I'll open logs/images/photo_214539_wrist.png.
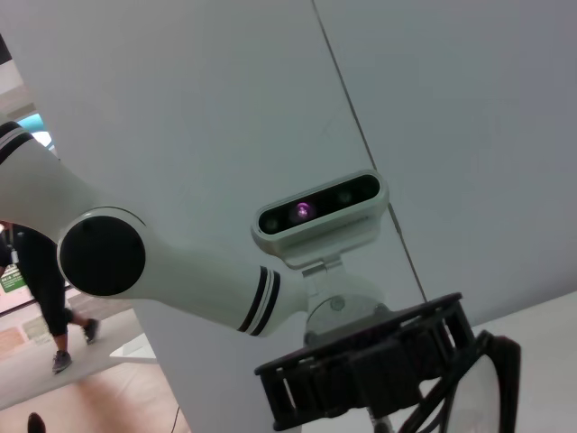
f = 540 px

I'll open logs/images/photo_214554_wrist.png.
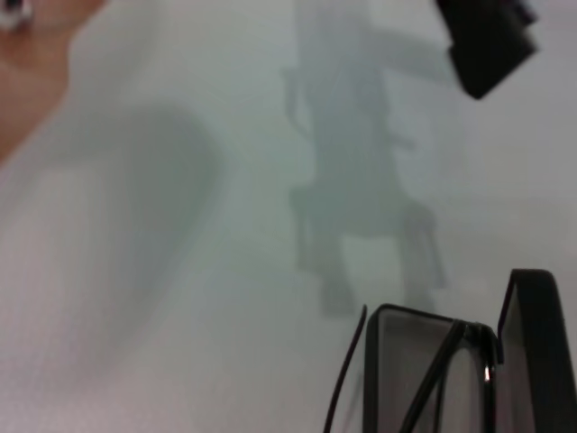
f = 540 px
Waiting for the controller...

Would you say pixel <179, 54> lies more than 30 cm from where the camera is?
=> Yes.
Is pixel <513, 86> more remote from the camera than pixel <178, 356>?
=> Yes.
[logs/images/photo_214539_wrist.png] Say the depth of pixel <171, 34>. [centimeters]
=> 68.2 cm.
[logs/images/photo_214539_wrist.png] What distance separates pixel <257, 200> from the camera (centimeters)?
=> 72.5 cm.
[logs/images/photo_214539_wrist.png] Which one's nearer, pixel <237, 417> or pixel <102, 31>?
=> Pixel <102, 31>.
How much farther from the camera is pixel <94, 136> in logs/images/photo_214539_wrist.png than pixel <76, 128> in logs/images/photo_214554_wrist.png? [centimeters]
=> 39.0 cm.
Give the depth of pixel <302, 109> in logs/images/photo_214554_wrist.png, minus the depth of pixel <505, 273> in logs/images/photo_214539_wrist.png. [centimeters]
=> -37.1 cm.
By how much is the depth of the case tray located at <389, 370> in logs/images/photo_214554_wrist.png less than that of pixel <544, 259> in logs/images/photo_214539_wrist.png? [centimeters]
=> 47.0 cm.
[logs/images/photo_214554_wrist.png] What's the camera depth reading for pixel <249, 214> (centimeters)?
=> 32.3 cm.
